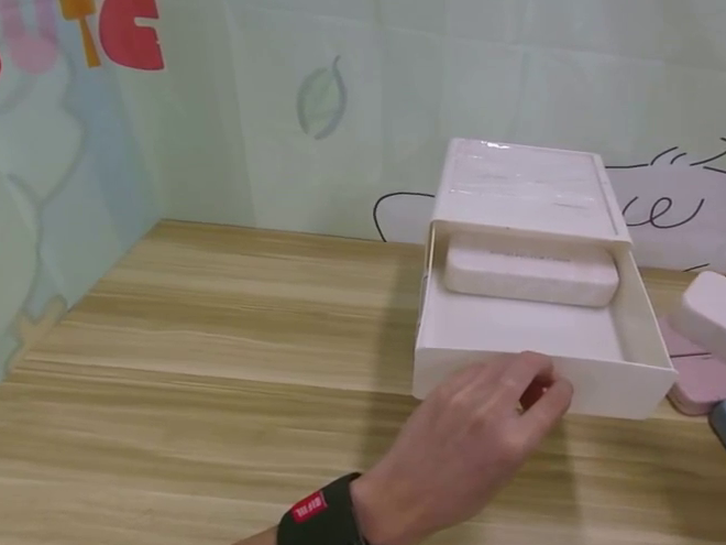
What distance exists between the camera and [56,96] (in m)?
0.602

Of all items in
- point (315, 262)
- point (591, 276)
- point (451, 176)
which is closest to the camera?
point (591, 276)

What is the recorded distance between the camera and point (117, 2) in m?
0.643

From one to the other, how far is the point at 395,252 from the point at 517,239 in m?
0.295

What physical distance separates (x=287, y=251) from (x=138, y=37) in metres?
0.335

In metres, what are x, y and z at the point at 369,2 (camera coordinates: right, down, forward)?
(0.008, -0.341, 0.605)

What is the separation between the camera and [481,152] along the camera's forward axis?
0.598m

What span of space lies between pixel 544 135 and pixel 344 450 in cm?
48.0

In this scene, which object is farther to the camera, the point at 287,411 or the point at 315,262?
the point at 315,262

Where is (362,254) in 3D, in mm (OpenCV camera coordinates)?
(0, -29, 757)

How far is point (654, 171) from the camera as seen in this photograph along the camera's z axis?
2.221 ft

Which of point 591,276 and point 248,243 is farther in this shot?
point 248,243

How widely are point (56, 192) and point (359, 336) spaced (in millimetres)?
372

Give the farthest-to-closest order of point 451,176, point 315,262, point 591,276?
point 315,262, point 451,176, point 591,276

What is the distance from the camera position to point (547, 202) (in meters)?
0.511

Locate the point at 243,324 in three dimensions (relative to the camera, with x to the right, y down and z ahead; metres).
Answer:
(-0.139, 0.068, 0.672)

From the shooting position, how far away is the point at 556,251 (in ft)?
1.584

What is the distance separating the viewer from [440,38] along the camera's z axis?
2.026 ft

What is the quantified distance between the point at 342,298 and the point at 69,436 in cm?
31.5

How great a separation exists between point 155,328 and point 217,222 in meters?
0.230

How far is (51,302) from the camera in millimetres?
660

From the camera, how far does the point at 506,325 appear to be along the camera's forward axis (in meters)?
0.468
